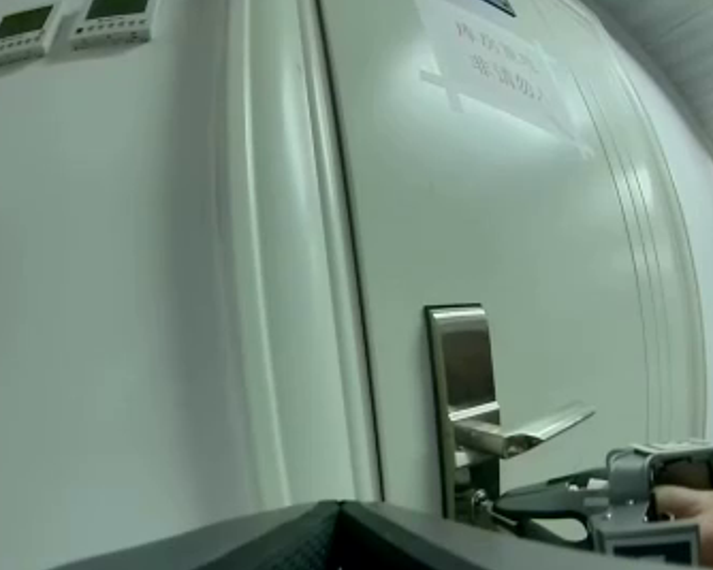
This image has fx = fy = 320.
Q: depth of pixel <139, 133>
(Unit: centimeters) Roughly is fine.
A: approx. 23 cm
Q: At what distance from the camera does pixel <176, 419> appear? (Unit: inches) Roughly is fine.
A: approx. 8 in
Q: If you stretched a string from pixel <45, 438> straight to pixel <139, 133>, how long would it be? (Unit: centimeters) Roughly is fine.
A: approx. 25 cm
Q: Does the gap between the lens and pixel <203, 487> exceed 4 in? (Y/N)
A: Y
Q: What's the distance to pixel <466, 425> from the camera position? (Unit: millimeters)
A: approx. 262 mm
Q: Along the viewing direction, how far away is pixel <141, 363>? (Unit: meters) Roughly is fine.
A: approx. 0.19 m
